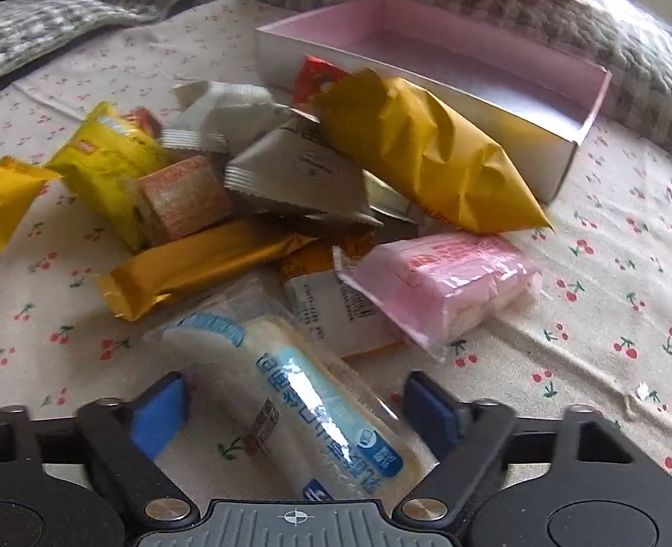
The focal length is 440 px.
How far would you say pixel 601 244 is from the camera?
0.749ft

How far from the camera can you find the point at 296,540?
51 mm

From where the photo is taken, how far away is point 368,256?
0.157 metres

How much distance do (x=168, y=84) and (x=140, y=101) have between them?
0.036m

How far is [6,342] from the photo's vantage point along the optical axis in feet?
0.537

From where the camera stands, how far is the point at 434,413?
114mm

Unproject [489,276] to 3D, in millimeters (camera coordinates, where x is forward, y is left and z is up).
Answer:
(157, -57, -1)

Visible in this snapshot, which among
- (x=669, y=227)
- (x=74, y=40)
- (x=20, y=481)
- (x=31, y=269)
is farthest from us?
(x=74, y=40)

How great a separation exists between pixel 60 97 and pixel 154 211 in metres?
0.279

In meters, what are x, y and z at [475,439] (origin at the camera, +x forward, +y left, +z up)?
(0.079, -0.028, -0.032)

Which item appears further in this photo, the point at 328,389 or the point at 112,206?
the point at 112,206

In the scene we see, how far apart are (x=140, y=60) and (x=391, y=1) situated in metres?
0.279

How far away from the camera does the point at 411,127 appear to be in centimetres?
15.1

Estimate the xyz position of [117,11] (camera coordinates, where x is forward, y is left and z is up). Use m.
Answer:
(0.430, 0.267, 0.333)

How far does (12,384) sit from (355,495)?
15.2 cm

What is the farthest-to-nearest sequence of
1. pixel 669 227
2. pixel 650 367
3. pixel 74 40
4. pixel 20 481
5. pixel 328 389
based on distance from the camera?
pixel 74 40
pixel 669 227
pixel 650 367
pixel 328 389
pixel 20 481

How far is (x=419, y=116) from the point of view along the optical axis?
0.509 feet

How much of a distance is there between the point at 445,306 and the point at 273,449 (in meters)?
0.072

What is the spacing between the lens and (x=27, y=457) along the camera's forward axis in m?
0.060

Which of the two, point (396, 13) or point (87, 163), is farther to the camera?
point (396, 13)

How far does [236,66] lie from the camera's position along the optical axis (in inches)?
14.51

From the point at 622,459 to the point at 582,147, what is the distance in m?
0.305
